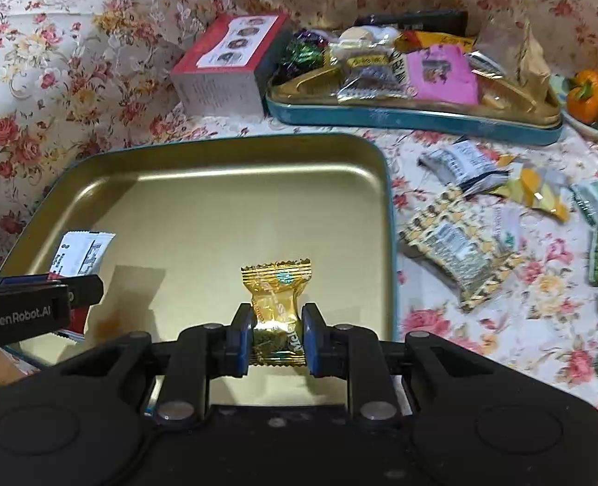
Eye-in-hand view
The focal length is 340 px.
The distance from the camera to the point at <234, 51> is 315 mm.
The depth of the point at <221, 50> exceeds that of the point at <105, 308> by 95 mm.
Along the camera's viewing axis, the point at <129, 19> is 273 mm out.
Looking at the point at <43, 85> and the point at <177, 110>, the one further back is the point at <177, 110>.
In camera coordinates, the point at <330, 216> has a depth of 245 mm.
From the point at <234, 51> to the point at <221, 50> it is 18 mm.
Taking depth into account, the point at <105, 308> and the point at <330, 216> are 181 mm apart.
